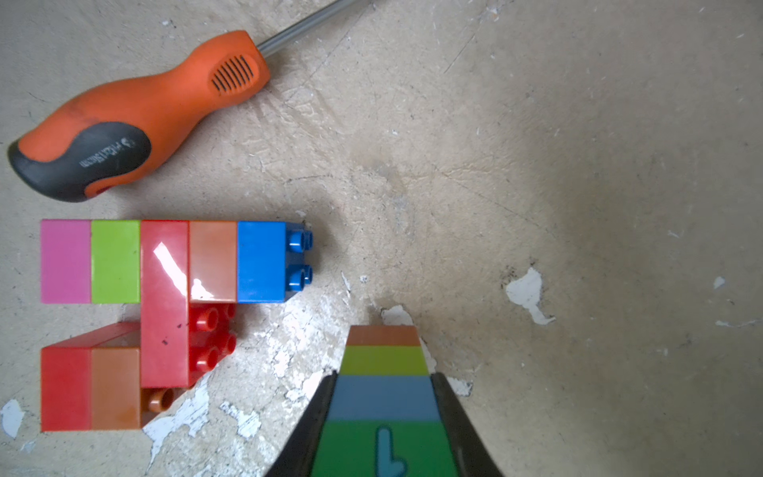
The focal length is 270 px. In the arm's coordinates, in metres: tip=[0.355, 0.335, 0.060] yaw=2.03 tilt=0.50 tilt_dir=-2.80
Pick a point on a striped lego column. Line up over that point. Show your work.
Striped lego column: pixel (382, 434)
Going straight down, the gripper lands at: (381, 390)
Offset right in the picture ≈ -0.001 m
Offset up in the picture ≈ 0.006 m (measured parallel to the ground, though from here the point appears below the landing spot)
Picture right, in the arm's axes = (cos(yaw), sin(yaw)) = (cos(2.03), sin(2.03)) = (-0.443, 0.896)
Picture up, in the arm's axes = (-sin(yaw), cos(yaw)) = (-0.896, -0.443)
Move = offset right × picture right + offset up × picture up = -0.001 × (-0.443, 0.896) + 0.006 × (-0.896, -0.443) = (-0.005, -0.004) m
Goal = tip + move = (0.355, 0.335) + (-0.005, -0.004) = (0.350, 0.331) m
Distance to move = √((-0.005)² + (-0.004)²) = 0.006 m
Lined up before the move (within 0.02 m)? 0.006 < 0.02, so yes
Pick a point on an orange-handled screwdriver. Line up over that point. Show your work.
Orange-handled screwdriver: pixel (112, 134)
Going straight down, the gripper lands at: (381, 390)
Offset right in the picture ≈ -0.109 m
Offset up in the picture ≈ 0.089 m
Picture right, in the arm's axes = (cos(yaw), sin(yaw)) = (cos(2.03), sin(2.03)) = (-0.443, 0.896)
Picture up, in the arm's axes = (-sin(yaw), cos(yaw)) = (-0.896, -0.443)
Move = offset right × picture right + offset up × picture up = -0.109 × (-0.443, 0.896) + 0.089 × (-0.896, -0.443) = (-0.031, -0.137) m
Goal = tip + move = (0.355, 0.335) + (-0.031, -0.137) = (0.324, 0.198) m
Distance to move = √((-0.031)² + (-0.137)²) = 0.140 m
Lined up before the move (within 0.02 m)? 0.140 ≥ 0.02, so no
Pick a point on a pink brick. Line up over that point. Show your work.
Pink brick: pixel (64, 235)
Going straight down, the gripper lands at: (381, 390)
Offset right in the picture ≈ -0.125 m
Offset up in the picture ≈ 0.050 m
Picture right, in the arm's axes = (cos(yaw), sin(yaw)) = (cos(2.03), sin(2.03)) = (-0.443, 0.896)
Picture up, in the arm's axes = (-sin(yaw), cos(yaw)) = (-0.896, -0.443)
Move = offset right × picture right + offset up × picture up = -0.125 × (-0.443, 0.896) + 0.050 × (-0.896, -0.443) = (0.011, -0.134) m
Goal = tip + move = (0.355, 0.335) + (0.011, -0.134) = (0.366, 0.201) m
Distance to move = √(0.011² + (-0.134)²) = 0.134 m
Lined up before the move (within 0.02 m)? 0.134 ≥ 0.02, so no
